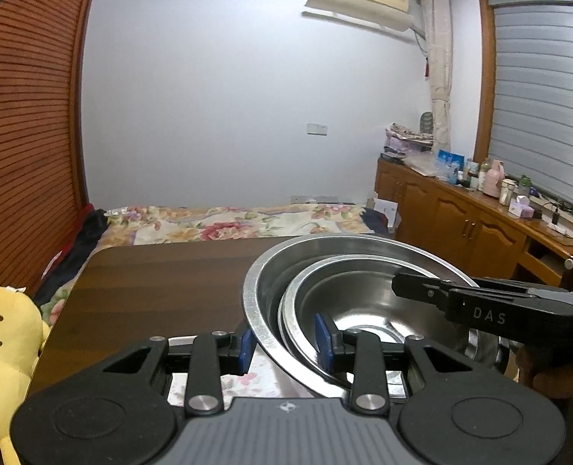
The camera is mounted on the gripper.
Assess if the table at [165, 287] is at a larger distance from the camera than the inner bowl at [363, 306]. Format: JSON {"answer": true}
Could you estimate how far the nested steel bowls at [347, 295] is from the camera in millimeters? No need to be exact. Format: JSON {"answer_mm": 203}
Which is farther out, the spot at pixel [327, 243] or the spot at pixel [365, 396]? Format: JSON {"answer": "spot at pixel [327, 243]"}
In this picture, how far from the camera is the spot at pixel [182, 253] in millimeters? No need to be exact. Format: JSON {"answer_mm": 513}
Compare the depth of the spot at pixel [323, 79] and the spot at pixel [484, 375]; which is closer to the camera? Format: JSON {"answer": "spot at pixel [484, 375]"}
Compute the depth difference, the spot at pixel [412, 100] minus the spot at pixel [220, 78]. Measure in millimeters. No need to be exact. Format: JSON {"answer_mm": 349}
